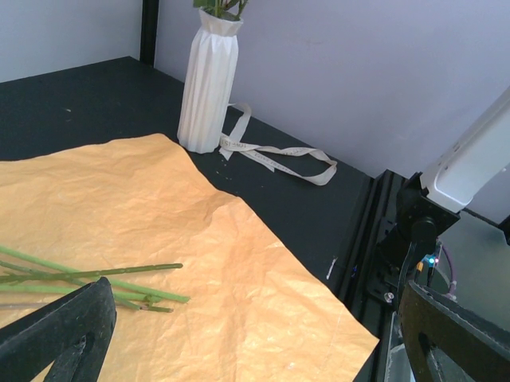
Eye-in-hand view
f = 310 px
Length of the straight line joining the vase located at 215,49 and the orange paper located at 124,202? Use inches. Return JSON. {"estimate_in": 10.6}
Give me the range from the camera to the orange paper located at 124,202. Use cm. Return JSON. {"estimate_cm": 45.3}
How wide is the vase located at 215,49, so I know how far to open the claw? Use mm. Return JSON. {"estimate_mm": 77}
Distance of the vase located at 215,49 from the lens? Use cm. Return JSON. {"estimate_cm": 48.1}
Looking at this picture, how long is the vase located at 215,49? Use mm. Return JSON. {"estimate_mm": 234}
